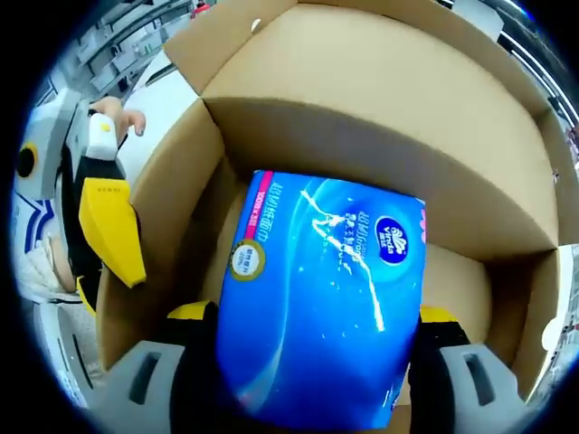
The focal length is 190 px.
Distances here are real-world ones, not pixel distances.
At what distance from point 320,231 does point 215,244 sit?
0.084 m

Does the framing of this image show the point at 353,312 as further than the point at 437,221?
No

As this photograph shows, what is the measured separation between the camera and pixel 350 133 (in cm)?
7.0

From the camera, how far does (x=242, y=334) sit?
0.064 m

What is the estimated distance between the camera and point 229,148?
3.95 inches

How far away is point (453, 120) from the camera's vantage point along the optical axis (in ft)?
0.201

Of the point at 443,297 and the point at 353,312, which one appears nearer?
the point at 353,312

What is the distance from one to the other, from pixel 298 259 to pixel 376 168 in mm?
55

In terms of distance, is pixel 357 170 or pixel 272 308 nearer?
pixel 272 308

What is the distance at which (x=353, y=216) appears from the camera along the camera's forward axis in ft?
0.265

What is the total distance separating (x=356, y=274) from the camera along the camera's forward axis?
2.87 inches

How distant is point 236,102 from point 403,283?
0.108m

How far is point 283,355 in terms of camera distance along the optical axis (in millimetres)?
61

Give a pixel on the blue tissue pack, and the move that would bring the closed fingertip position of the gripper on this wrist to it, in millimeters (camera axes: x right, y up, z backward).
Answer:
(326, 299), offset (-3, 25, 59)

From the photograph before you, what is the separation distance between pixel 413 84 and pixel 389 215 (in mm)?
69

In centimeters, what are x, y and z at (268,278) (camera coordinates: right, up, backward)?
(-1.4, -2.3, -7.2)

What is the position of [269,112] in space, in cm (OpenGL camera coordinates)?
(-1.5, 4.6, -7.0)

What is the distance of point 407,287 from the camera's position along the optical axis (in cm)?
7.2
